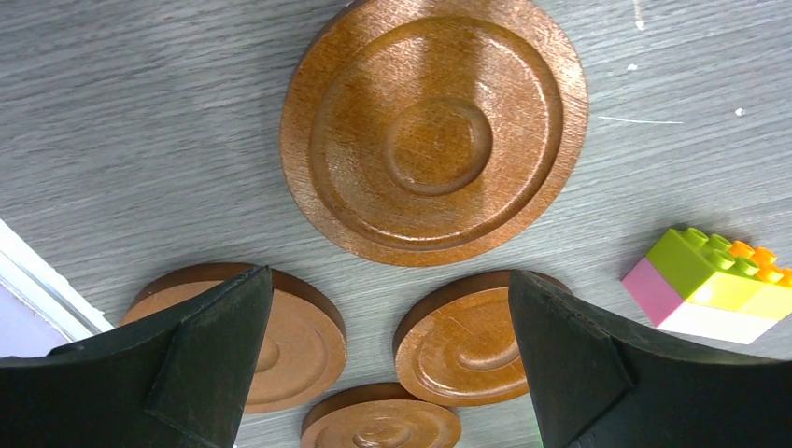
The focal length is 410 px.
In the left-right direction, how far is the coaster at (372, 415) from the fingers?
left 1.3 centimetres

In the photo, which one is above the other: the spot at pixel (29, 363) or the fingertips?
the fingertips

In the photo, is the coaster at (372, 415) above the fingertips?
no

